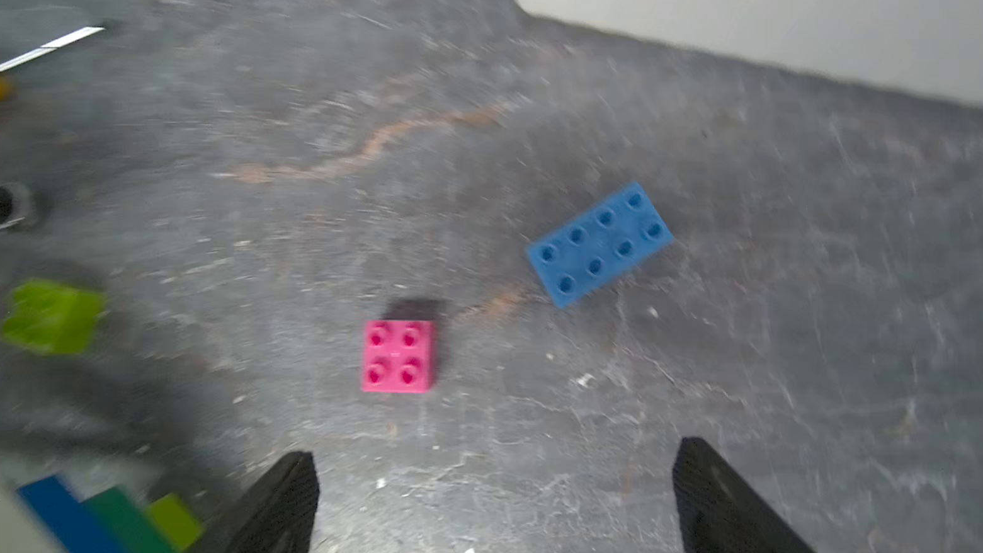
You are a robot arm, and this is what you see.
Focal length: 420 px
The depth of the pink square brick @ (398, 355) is 0.204 m.
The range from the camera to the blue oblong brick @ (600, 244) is 0.205 m.
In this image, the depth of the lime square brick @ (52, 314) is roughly 0.227 m.
